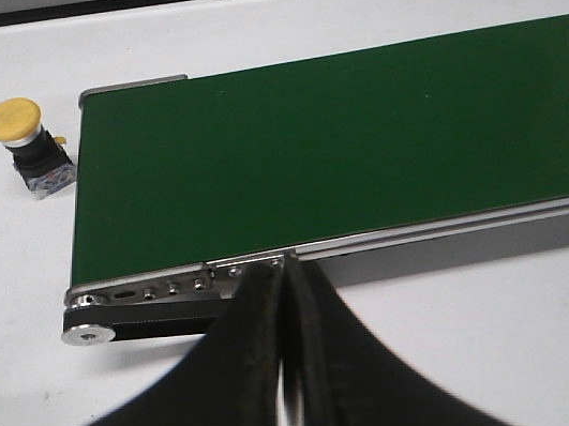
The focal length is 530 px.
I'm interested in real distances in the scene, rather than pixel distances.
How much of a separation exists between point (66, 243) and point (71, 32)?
0.242 meters

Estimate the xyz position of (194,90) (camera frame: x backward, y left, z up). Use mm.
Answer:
(-375, 65, 88)

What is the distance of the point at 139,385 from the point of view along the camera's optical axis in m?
0.341

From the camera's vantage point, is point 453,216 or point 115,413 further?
point 453,216

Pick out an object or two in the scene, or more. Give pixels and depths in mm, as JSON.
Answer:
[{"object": "yellow push button", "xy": [23, 141], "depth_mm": 366}]

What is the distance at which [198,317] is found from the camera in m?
0.305

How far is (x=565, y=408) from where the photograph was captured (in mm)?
321

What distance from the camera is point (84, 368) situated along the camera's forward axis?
1.141 ft

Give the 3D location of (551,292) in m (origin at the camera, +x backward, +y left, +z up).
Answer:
(-0.358, -0.176, -0.052)

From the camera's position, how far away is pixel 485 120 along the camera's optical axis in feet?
1.140

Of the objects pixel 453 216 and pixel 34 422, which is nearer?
pixel 453 216

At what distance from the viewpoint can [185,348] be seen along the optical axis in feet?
1.155

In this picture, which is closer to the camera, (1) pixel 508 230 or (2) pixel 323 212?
(2) pixel 323 212

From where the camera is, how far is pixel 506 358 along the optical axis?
0.338 metres

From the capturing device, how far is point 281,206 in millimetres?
322

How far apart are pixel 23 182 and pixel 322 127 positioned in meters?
0.249

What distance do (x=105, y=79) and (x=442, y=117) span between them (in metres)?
0.306

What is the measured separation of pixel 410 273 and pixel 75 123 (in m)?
0.307
